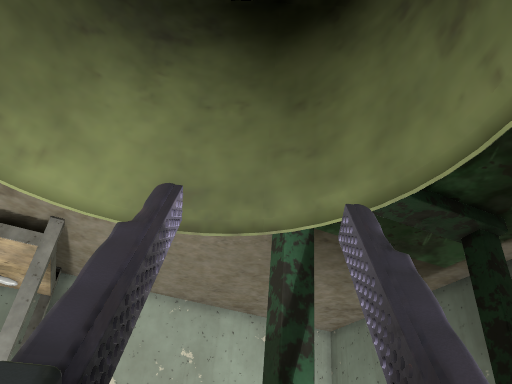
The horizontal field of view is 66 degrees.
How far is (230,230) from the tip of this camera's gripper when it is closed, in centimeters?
18.1

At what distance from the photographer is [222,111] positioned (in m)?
0.42

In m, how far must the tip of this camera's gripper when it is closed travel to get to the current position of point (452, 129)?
0.15

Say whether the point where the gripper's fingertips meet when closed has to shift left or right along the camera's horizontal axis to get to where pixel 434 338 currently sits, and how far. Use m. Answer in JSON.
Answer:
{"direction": "right", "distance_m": 0.039}

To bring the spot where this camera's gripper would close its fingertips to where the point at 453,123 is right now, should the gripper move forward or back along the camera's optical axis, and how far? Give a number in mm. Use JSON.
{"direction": "forward", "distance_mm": 81}

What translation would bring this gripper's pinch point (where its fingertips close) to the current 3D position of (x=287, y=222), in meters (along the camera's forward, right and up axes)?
(0.165, 0.024, -0.017)

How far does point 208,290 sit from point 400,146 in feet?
4.44

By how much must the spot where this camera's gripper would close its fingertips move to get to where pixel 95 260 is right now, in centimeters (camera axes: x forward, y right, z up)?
(-6.1, -4.6, -1.0)

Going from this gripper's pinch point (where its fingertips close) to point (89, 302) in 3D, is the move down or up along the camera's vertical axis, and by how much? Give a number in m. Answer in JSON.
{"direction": "down", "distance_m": 0.017}

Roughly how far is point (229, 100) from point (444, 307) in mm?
1182

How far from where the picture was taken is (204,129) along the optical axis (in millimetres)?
408

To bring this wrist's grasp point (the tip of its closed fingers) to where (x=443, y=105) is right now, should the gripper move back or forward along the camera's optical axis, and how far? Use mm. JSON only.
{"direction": "forward", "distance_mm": 94}

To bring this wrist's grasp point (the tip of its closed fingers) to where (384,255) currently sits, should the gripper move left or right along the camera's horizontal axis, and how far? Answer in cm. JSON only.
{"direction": "right", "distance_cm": 3.8}

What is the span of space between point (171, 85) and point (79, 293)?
373 millimetres

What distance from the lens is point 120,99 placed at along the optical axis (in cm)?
39.8

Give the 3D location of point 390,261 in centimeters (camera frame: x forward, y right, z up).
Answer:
(12.3, 4.2, -2.2)

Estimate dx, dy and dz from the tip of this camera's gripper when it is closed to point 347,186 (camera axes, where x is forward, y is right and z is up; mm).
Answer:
(143, 69, 13)

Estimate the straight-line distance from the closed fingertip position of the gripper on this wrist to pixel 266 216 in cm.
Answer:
17.6

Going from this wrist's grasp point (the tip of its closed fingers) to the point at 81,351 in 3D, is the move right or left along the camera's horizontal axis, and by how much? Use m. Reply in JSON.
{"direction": "left", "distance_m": 0.038}

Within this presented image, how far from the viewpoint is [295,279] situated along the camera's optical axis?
656 millimetres
